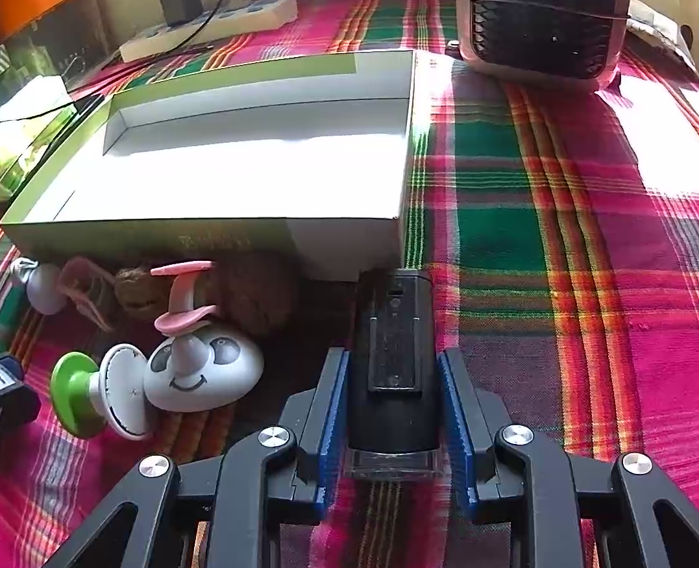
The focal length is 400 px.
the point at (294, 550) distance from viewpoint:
10.3cm
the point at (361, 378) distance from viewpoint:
11.2cm
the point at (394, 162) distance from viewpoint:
19.6cm
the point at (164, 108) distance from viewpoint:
26.5cm
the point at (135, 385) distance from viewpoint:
12.5cm
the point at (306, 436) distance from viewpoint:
8.3cm
